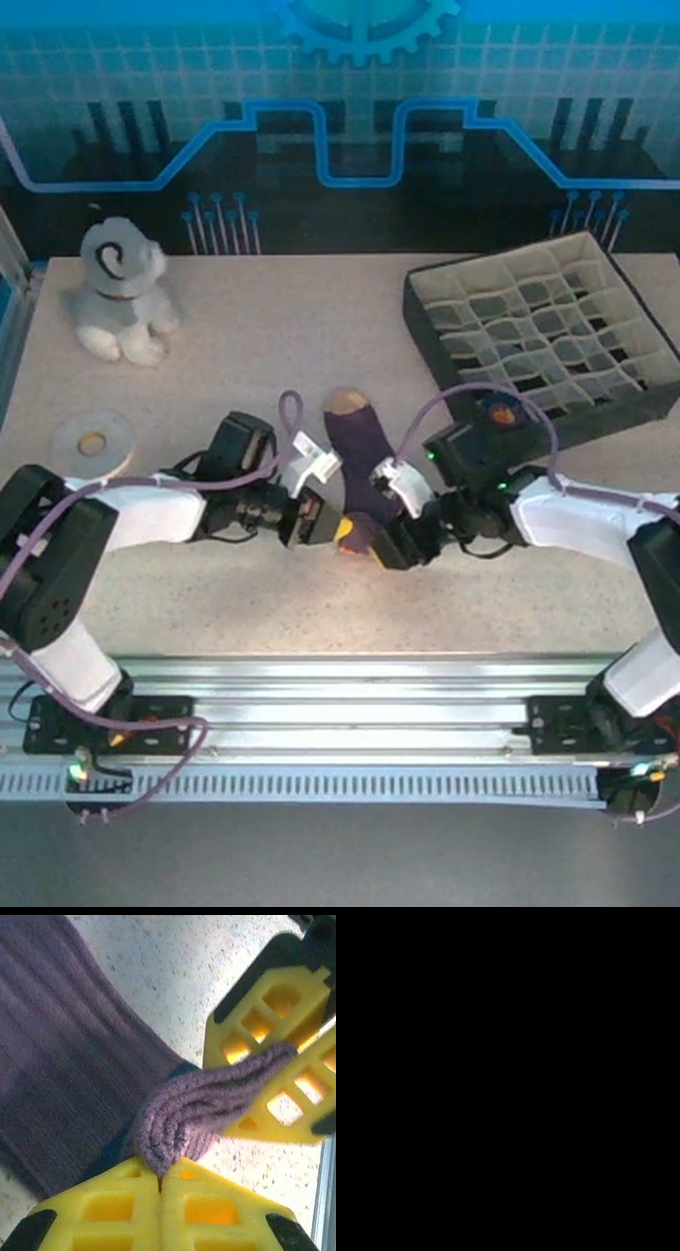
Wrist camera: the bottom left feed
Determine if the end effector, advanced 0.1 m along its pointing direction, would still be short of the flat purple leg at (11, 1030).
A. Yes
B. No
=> B
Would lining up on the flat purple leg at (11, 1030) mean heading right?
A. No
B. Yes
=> A
